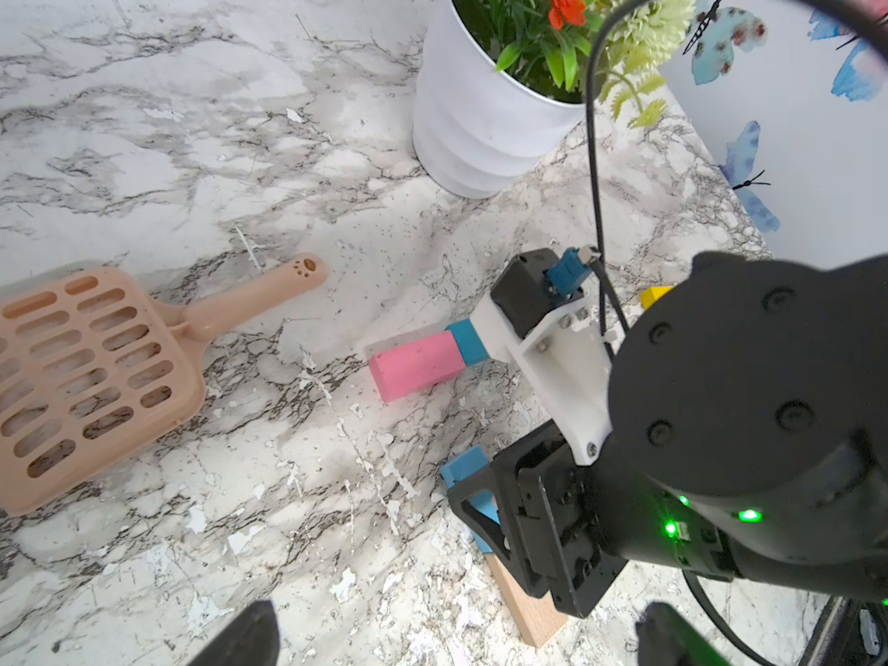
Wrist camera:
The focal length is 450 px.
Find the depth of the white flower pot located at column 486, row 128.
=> Around 30.1 centimeters.
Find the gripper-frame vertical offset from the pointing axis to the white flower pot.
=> 8.6 centimeters up.
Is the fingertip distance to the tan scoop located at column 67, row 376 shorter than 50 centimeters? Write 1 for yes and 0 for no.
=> 1
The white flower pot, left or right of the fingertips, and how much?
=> 2.2 centimeters right.
